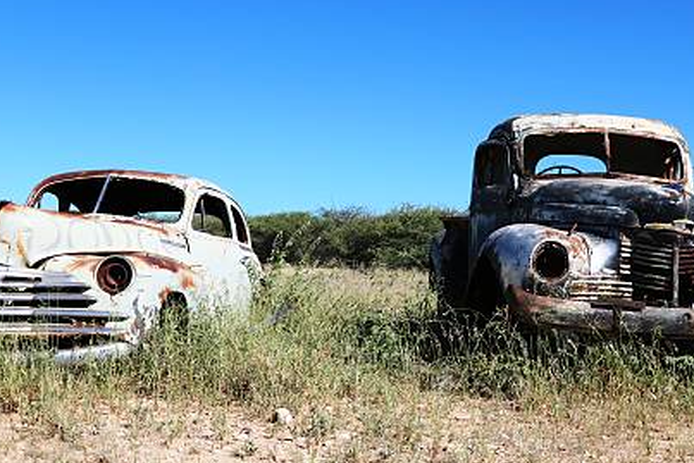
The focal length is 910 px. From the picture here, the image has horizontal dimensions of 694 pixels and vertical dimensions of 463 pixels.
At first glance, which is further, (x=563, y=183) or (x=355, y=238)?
(x=355, y=238)

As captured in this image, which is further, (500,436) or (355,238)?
(355,238)

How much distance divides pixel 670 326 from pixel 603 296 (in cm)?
49

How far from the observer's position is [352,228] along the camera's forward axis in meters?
26.3

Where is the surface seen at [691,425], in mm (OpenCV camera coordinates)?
(2082, 1175, 5500)

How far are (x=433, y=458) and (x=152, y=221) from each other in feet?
11.6

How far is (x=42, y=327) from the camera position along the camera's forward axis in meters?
5.79

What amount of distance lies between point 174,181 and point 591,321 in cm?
373

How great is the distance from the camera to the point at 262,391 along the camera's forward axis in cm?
575

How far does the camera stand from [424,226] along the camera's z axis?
25.0 m

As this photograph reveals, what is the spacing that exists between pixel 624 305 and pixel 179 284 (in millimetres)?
3010

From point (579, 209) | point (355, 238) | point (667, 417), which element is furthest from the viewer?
point (355, 238)

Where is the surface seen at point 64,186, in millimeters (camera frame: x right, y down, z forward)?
(-2477, -394, 7989)

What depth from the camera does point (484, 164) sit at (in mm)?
8454

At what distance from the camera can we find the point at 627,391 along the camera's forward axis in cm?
582

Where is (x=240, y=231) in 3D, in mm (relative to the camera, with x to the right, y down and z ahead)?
(-1069, -1, 9112)

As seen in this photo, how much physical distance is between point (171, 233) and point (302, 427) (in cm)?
266

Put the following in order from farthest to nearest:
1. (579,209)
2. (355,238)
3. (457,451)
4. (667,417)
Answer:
(355,238)
(579,209)
(667,417)
(457,451)

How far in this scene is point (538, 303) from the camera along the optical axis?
5923 millimetres

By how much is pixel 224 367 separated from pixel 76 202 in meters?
2.90

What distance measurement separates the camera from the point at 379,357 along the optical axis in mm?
6858

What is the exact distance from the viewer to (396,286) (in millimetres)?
14999

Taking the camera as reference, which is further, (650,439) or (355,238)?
(355,238)
